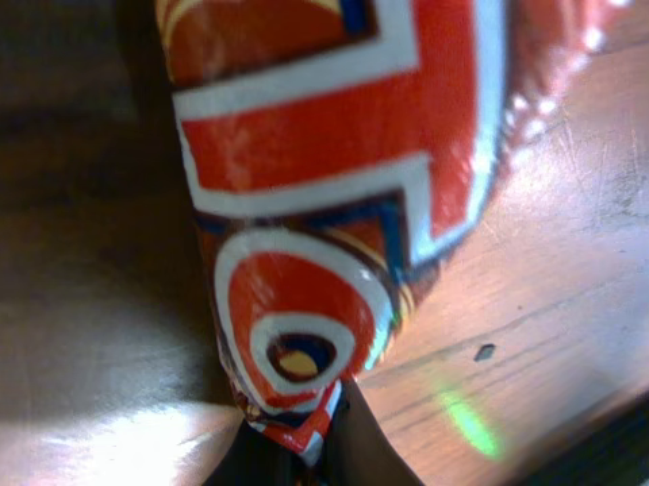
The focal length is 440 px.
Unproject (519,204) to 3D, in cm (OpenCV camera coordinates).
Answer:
(4.5, -0.9, 10.6)

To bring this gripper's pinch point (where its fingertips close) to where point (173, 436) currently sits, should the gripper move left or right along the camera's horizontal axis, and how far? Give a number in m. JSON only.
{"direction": "left", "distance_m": 0.023}

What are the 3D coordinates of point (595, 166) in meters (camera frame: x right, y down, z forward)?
(0.067, -0.019, 0.114)

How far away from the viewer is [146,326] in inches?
2.85

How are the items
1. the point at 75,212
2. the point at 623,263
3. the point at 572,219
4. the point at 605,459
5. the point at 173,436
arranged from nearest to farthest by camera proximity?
the point at 75,212, the point at 173,436, the point at 572,219, the point at 623,263, the point at 605,459

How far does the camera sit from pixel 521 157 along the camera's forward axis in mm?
97

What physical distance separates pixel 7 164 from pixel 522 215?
0.341 ft

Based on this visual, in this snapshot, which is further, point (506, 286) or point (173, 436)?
point (506, 286)

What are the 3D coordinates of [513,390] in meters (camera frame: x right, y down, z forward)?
(0.068, 0.054, 0.165)

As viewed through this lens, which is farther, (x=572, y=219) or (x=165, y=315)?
(x=572, y=219)

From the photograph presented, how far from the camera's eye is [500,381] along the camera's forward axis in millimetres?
155

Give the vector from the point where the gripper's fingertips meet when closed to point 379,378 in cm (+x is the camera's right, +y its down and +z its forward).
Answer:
(2.3, 0.1, 2.1)

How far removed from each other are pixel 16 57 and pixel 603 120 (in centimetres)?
11.5

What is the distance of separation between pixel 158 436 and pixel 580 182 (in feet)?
0.377

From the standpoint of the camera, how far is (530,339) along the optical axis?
14.9 centimetres

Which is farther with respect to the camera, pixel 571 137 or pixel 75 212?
pixel 571 137

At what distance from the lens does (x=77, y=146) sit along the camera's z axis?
0.054 meters

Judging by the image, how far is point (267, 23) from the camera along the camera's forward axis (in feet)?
0.162

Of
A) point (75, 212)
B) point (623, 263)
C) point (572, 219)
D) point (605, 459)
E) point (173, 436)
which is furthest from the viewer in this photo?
point (605, 459)

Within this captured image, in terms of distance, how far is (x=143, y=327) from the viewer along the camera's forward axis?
0.072 metres

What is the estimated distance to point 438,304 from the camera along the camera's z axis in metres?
0.110

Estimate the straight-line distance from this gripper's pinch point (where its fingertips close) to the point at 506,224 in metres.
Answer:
0.066

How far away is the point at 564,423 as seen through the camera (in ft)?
0.721

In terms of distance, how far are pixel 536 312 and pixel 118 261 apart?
0.405 feet

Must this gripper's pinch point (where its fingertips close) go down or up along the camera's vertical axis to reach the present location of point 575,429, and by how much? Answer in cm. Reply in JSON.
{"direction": "down", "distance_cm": 6.1}

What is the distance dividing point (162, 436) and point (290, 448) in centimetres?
3.5

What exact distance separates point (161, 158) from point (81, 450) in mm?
59
